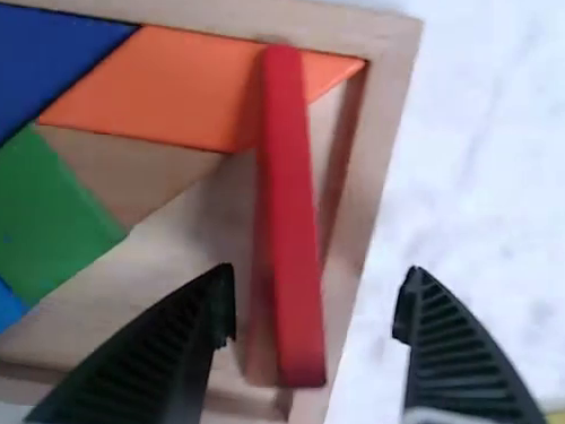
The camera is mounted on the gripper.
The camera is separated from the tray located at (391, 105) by 11.4 centimeters.
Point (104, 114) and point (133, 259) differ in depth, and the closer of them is point (104, 114).
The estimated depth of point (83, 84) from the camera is 11.2 centimeters.
